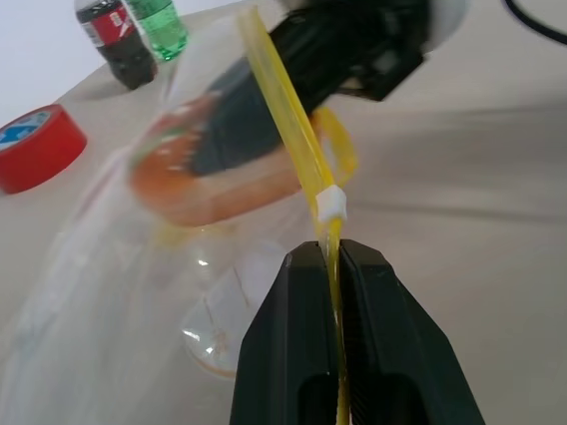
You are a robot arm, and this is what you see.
lens-to-spot at (165, 45) distance (centimetres): 56
measured depth of the spot at (309, 312) (centimetres): 7
farther target (the spot at (256, 356), the spot at (302, 178)): spot at (302, 178)
the spot at (18, 164) depth estimate (centimetres): 41
the spot at (447, 351) camera distance (centimetres): 6
the spot at (259, 349) distance from viewpoint (centimetres): 6
